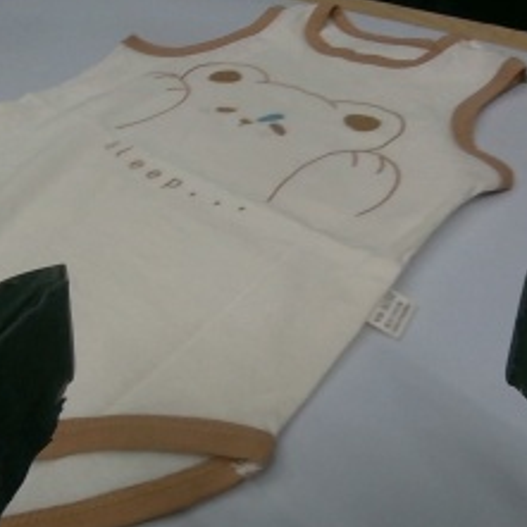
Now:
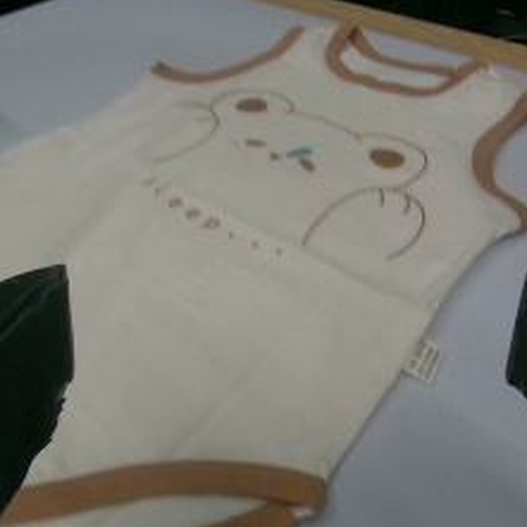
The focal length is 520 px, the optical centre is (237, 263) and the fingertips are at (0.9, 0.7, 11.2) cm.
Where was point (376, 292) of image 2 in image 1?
[343, 247]
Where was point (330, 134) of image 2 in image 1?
[304, 102]
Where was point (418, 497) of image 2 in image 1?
[378, 454]
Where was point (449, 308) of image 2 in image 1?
[421, 261]
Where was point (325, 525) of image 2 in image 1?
[271, 483]
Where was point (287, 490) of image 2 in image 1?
[231, 446]
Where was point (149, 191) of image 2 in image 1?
[109, 154]
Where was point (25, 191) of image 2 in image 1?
out of view
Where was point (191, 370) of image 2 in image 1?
[136, 324]
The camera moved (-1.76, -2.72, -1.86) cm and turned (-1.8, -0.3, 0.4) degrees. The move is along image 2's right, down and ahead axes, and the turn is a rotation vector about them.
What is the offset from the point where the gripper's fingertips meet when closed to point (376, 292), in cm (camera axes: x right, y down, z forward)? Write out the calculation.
Same point in image 1: (343, 247)
Lens distortion: small
Corrected for the turn = (343, 247) rotated by (1.8, 0.3, -0.4) degrees = (346, 230)
Shift in y = 230 - 292 = -62 px
Pixels from centre = 230 - 263 = -33 px
Depth = (focal length * move down - pixels from centre * move ahead) / shift = (520 * (-2.72) - (-33) * (-1.86)) / (-62) = (-1414.4 - 61.38) / (-62) = -1475.78 / (-62) = 23.8 cm
Right of the camera = (x - centre x) * depth / focal length = (376 - 237) * 23.8 / 520 = 6.4 cm
Down from the camera = (y - centre y) * depth / focal length = (292 - 263) * 23.8 / 520 = 1.3 cm
Offset = (right, down, depth) - fingertips = (6.4, 1.3, 23.8) - (0.9, 0.7, 11.2) = (5.5, 0.6, 12.6) cm
If I closed now, would that point be between the fingertips? no
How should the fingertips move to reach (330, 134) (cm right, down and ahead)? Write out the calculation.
Same point in image 1: (304, 102)
Lens distortion: small
Corrected for the turn = (304, 102) rotated by (1.8, 0.3, -0.4) degrees = (306, 83)
Shift in y = 83 - 134 = -51 px
Pixels from centre = 83 - 263 = -180 px
Depth = (focal length * move down - pixels from centre * move ahead) / shift = (520 * (-2.72) - (-180) * (-1.86)) / (-51) = (-1414.4 - 334.8) / (-51) = -1749.2 / (-51) = 34.3 cm
Right of the camera = (x - centre x) * depth / focal length = (330 - 237) * 34.3 / 520 = 6.1 cm
Down from the camera = (y - centre y) * depth / focal length = (134 - 263) * 34.3 / 520 = -8.5 cm
Offset = (right, down, depth) - fingertips = (6.1, -8.5, 34.3) - (0.9, 0.7, 11.2) = (5.2, -9.2, 23.1) cm
If I closed now, would that point be between the fingertips? no
